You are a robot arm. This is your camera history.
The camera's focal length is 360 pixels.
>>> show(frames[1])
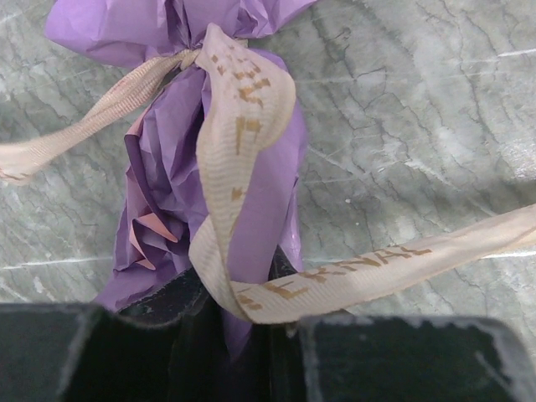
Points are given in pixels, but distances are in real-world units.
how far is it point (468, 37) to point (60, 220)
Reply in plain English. The distance is about 20.1cm.
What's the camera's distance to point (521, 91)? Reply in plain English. Roughly 13.4cm.
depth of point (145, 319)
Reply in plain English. The depth is 6.8cm.
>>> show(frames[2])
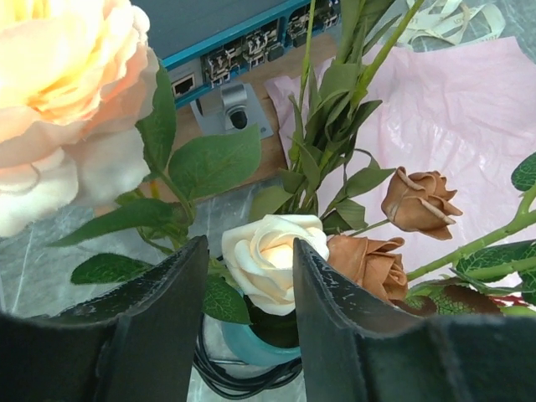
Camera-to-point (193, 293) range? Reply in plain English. Its depth is about 11.0cm.
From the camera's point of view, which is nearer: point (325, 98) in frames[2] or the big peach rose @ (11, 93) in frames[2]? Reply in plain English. The big peach rose @ (11, 93) in frames[2], it seems.
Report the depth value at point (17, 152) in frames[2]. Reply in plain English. The camera is 7.0cm from point (17, 152) in frames[2].
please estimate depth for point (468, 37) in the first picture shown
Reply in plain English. The camera is 13.6cm from point (468, 37) in the first picture shown.
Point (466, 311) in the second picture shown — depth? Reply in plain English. About 14.2cm.
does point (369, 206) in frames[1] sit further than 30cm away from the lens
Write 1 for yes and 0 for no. 0
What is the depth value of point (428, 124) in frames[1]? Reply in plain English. Approximately 14.2cm.
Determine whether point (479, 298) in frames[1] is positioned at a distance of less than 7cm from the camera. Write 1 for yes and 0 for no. 0
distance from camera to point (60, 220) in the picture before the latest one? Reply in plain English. I'd say 18.3cm.
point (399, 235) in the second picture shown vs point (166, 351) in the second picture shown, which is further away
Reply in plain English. Point (399, 235) in the second picture shown is farther.
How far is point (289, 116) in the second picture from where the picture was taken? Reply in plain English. Close to 53.9cm.
